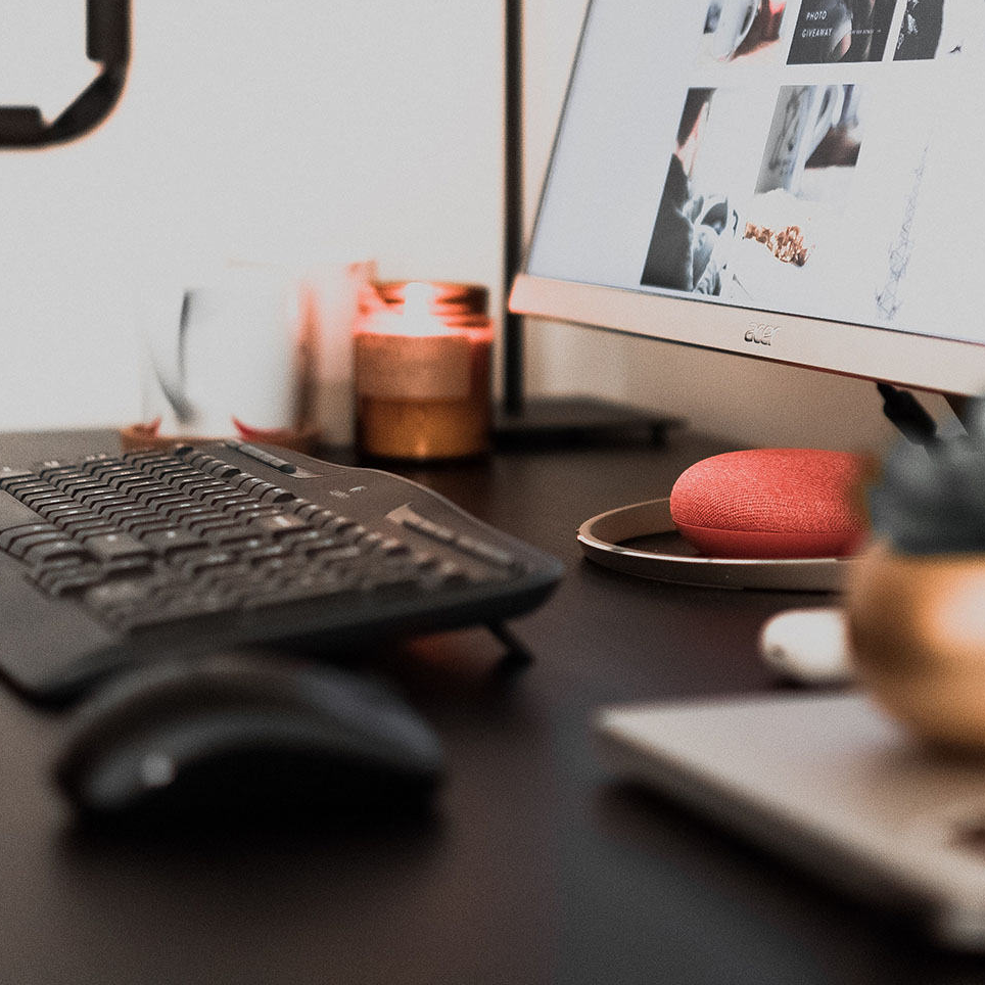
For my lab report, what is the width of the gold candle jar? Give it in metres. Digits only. 0.080
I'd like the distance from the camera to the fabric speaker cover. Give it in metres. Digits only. 1.093
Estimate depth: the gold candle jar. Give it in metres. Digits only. 1.483
